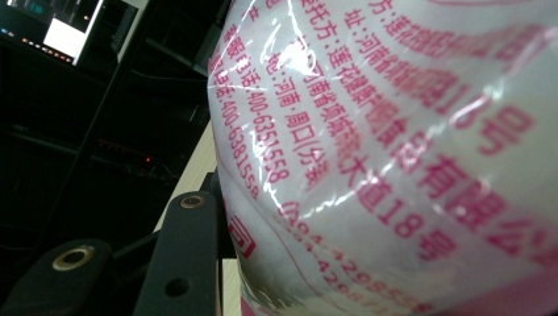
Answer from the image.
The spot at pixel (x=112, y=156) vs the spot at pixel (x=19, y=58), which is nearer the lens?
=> The spot at pixel (x=19, y=58)
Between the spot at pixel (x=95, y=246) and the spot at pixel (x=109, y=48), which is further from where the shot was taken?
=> The spot at pixel (x=109, y=48)
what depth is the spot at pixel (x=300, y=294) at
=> 0.07 m
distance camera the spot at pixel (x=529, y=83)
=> 0.04 m
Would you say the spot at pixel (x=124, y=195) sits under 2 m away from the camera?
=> Yes
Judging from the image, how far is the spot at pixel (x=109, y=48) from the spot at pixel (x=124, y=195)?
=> 0.73 m
